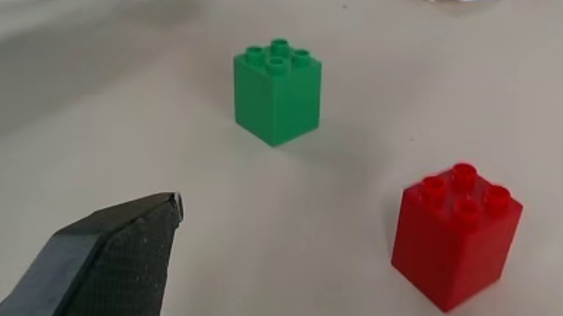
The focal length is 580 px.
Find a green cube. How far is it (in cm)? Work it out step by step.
Location: (277, 77)
Edges: (277, 40), (277, 144)
Size in pixels = 144 - 40 = 104 px
Real size ~ 5.2 cm
Distance = focal length * real size / size in pixels = 580 * 5.2 / 104 = 29.0 cm
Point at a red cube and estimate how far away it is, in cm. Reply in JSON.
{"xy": [457, 222], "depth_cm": 19.1}
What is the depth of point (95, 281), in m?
0.07
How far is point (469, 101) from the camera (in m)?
0.34
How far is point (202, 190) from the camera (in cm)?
25.3
